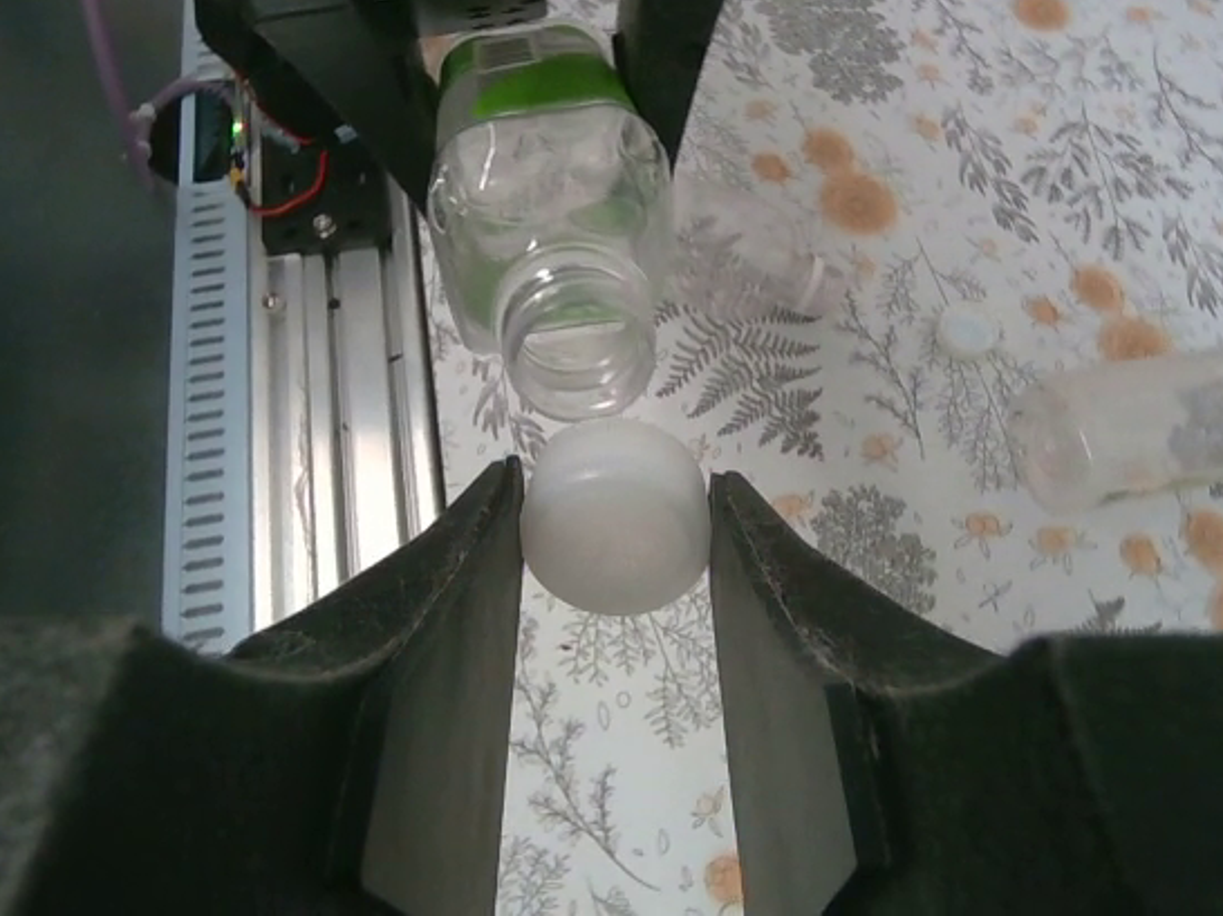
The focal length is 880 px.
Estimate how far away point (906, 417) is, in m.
0.459
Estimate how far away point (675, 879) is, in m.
0.363
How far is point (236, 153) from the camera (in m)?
0.513
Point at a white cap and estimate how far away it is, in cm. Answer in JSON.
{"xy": [614, 513], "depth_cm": 14.5}
